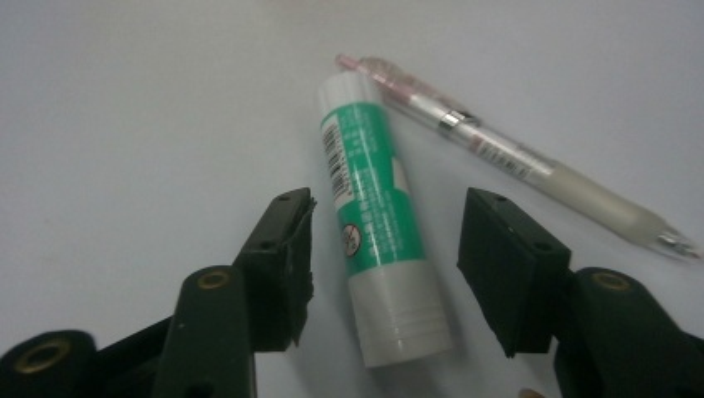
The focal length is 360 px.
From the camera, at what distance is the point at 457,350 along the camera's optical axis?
0.379 ft

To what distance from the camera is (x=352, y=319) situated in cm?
12.1

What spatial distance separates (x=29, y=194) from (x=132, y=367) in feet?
0.415

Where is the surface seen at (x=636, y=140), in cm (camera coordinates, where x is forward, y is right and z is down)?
(14.2, 11.3, -2.3)

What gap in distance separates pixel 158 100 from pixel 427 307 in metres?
0.142

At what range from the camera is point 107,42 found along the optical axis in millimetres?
173

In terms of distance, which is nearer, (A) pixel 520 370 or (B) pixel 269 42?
(A) pixel 520 370

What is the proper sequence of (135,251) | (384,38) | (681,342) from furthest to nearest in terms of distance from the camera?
(384,38), (135,251), (681,342)

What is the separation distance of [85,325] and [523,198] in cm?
16.2

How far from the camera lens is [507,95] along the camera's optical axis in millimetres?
153

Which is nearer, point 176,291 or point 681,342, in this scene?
point 681,342

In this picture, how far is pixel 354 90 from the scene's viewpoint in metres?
0.131

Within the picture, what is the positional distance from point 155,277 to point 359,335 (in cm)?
7.6

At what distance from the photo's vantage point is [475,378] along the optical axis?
0.368ft

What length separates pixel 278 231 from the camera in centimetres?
7.7

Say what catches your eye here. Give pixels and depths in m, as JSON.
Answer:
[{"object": "pen", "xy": [517, 153], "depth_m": 0.131}, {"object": "glue stick", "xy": [374, 218], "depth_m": 0.111}]

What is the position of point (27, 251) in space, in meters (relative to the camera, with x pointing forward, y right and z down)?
(0.134, -0.121, 0.020)

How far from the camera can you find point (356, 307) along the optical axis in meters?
0.109
